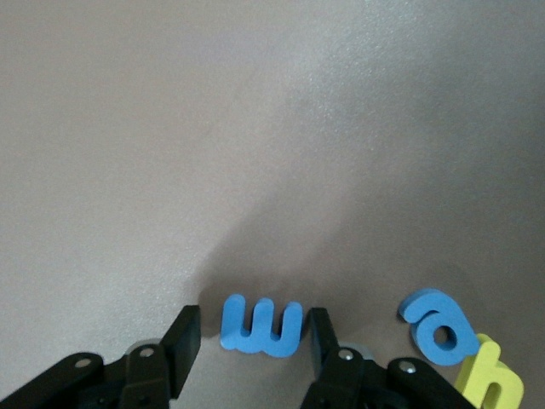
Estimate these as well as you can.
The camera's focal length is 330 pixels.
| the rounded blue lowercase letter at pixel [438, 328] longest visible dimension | 3 cm |
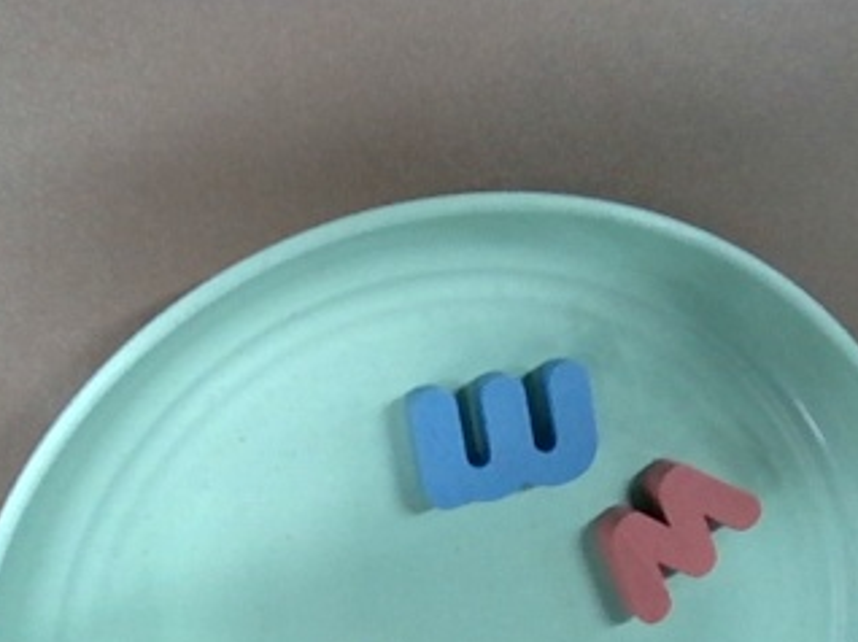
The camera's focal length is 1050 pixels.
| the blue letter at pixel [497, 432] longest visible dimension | 4 cm |
